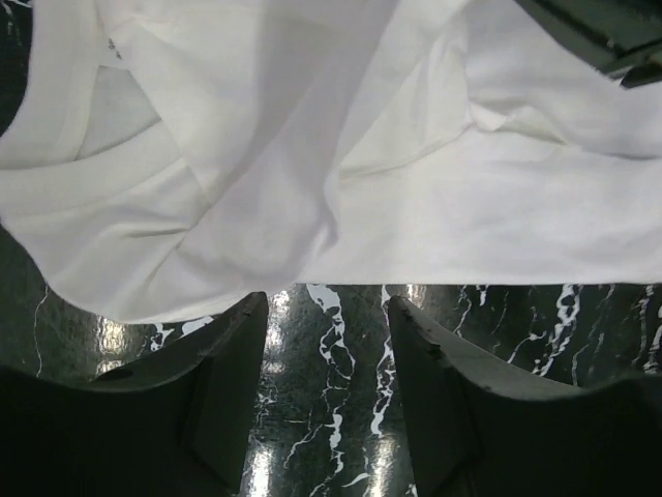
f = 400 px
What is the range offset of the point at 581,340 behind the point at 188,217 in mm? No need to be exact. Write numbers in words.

one hundred twenty-four millimetres

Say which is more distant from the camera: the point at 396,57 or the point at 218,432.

the point at 396,57

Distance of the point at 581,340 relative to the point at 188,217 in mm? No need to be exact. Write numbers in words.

three hundred forty-one millimetres

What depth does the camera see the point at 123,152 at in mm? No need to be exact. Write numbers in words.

two hundred eleven millimetres

